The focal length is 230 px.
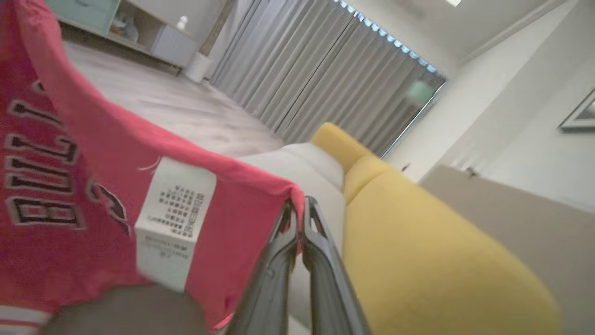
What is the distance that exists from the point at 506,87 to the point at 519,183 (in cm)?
66.7

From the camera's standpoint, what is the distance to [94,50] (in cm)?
180.0

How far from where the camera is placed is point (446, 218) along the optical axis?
1.865 ft

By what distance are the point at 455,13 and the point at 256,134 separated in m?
2.562

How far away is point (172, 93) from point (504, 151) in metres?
2.677

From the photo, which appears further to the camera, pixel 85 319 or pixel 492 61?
pixel 492 61

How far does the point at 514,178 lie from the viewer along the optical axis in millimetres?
1210

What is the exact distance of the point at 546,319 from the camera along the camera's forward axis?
0.383m

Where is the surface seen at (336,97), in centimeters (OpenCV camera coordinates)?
(57.4, -132.4, 340.5)

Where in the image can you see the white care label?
(174, 224)

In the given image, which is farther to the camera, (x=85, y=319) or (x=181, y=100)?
(x=181, y=100)

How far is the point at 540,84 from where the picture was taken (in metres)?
1.339

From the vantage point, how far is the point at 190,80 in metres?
2.959

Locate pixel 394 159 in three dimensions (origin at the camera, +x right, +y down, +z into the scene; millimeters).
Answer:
(1114, -301, 2633)

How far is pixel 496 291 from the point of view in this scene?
388mm

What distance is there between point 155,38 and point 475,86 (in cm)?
297.9

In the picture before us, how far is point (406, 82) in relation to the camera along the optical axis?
10.478 ft

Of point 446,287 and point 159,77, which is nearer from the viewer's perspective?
point 446,287
